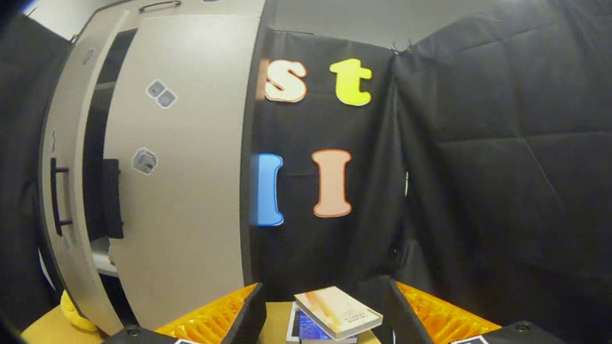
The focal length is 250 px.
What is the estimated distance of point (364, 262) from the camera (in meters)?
0.97

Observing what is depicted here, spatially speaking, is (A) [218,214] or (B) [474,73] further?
(B) [474,73]

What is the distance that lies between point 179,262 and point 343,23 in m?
1.33

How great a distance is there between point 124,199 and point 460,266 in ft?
3.07

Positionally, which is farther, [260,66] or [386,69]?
[386,69]

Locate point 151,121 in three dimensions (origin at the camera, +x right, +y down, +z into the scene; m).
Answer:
(-0.258, -0.097, 0.339)

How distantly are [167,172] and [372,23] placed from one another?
131.7 cm

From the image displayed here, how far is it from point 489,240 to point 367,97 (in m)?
0.82

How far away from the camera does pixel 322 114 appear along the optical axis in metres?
0.97

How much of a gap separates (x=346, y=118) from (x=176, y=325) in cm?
99.8

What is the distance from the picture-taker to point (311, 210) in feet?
3.08

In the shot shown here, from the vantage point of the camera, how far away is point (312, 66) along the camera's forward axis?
97.9 centimetres

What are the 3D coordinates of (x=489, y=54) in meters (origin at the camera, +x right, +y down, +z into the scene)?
(0.565, -0.438, 0.520)

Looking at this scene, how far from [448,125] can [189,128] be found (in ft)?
2.52

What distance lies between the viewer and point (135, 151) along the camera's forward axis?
0.34 m

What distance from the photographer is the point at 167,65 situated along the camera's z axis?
0.34m

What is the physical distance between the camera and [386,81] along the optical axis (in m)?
1.04

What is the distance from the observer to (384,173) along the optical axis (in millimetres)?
1000

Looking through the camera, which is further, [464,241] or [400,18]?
[400,18]

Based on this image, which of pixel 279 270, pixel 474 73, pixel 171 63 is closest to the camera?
pixel 171 63

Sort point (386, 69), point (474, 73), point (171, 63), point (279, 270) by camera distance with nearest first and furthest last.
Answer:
point (171, 63)
point (474, 73)
point (279, 270)
point (386, 69)

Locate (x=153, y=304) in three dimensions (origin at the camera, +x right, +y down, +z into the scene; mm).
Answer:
(-308, 286, 341)

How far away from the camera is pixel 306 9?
40.39 inches
